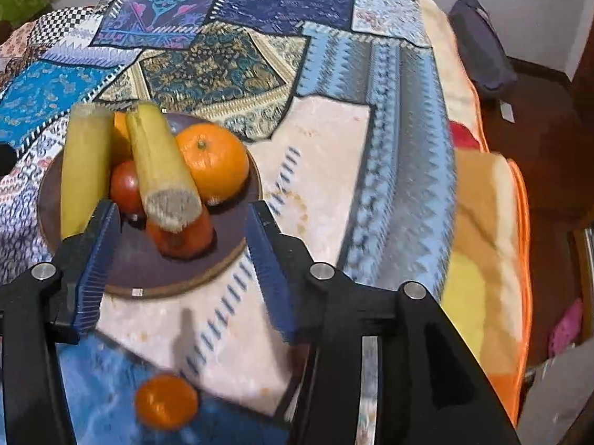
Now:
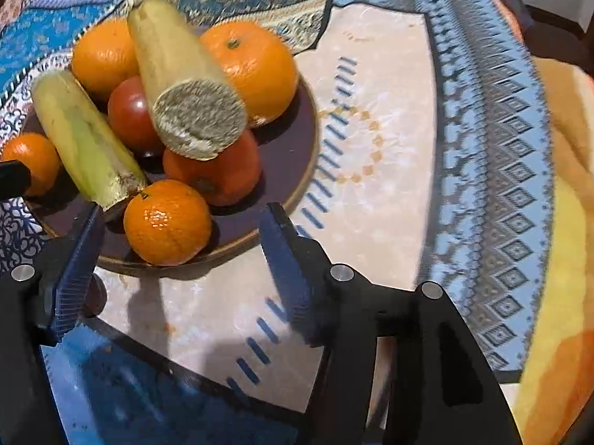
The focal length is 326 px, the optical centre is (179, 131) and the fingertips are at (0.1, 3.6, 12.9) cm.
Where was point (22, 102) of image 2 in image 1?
[37, 158]
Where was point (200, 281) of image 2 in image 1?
[165, 307]
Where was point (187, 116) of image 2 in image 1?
[165, 205]
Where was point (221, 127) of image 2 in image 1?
[187, 213]
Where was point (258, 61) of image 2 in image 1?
[217, 161]
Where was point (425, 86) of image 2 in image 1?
[351, 176]
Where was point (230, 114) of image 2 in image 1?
[188, 209]
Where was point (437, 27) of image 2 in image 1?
[378, 121]
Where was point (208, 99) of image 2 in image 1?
[179, 197]
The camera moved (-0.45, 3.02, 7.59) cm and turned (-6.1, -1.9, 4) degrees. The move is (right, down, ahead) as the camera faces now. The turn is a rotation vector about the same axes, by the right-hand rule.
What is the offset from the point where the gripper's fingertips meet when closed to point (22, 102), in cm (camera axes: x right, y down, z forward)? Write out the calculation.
Same point in image 1: (37, 158)
Lens distortion: too large to triangulate
Estimated depth ≈ 26.2 cm
Right of the camera ≈ -13.8 cm
Down from the camera ≈ -2.6 cm
Offset = (right, down, depth) - fingertips = (-13.8, -2.6, 26.2) - (0.1, 3.6, 12.9) = (-13.9, -6.2, 13.3) cm
Between the fingers? no
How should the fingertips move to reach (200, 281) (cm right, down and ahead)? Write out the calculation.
Same point in image 1: (165, 307)
Lens distortion: too large to triangulate
Estimated depth ≈ 14.3 cm
Right of the camera ≈ 1.0 cm
Down from the camera ≈ 7.1 cm
Offset = (right, down, depth) - fingertips = (1.0, 7.1, 14.3) - (0.1, 3.6, 12.9) = (0.9, 3.5, 1.4) cm
Between the fingers? no
